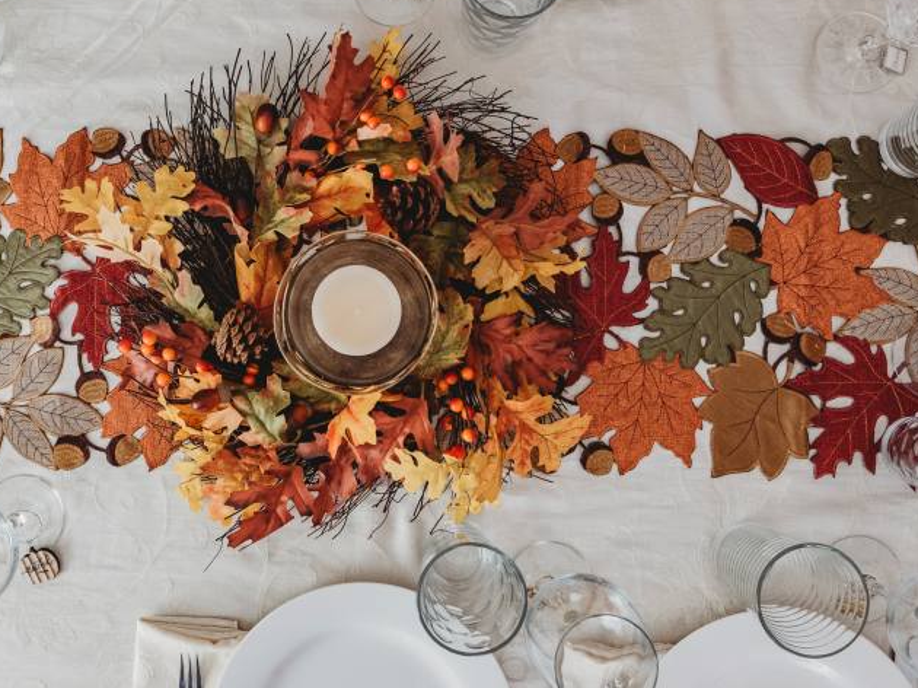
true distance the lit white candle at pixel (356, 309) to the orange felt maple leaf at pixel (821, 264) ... 48 centimetres.
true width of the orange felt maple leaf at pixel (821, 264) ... 11 centimetres.
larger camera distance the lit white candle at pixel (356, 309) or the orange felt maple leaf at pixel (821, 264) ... The orange felt maple leaf.
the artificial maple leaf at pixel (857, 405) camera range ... 91 centimetres.
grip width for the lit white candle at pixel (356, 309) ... 7 centimetres.
